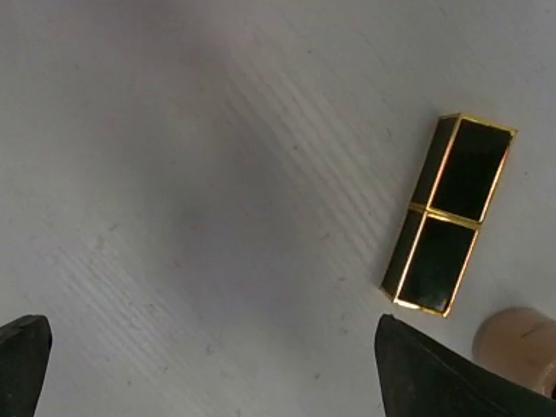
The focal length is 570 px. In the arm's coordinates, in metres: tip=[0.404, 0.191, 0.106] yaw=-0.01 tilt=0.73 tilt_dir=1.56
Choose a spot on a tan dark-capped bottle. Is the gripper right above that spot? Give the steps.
Tan dark-capped bottle: pixel (539, 349)
Spot straight below the gripper: (220, 272)
Gap right in the picture ≈ 0.114 m
Gap up in the picture ≈ -0.021 m
Picture right, in the arm's axes = (cos(yaw), sin(yaw)) = (cos(-0.01), sin(-0.01)) = (1.000, -0.010)
Picture up, in the arm's axes = (-sin(yaw), cos(yaw)) = (0.010, 1.000)
Move = gap right × picture right + gap up × picture up = 0.114 × (1.000, -0.010) + (-0.021) × (0.010, 1.000) = (0.114, -0.022) m
Goal = tip + move = (0.404, 0.191) + (0.114, -0.022) = (0.518, 0.169) m
Length of the move = √(0.114² + (-0.022)²) = 0.116 m
Lined up (within 0.02 m)? 0.116 ≥ 0.02, so no
